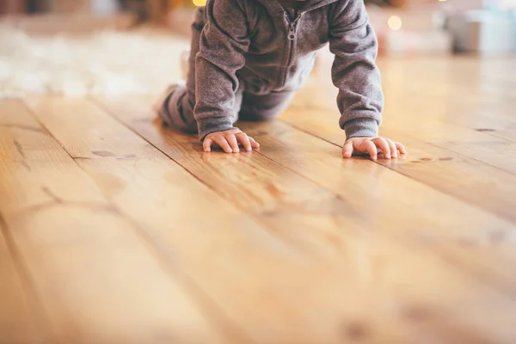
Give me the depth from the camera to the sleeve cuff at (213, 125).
Roughly 194.0 centimeters
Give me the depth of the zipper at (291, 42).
Roughly 189.8 centimeters
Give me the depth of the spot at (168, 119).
Roughly 216.2 centimeters
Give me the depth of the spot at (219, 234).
Roughly 147.7 centimeters
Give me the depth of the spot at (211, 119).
Roughly 193.6 centimeters
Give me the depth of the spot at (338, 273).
Roughly 137.0 centimeters
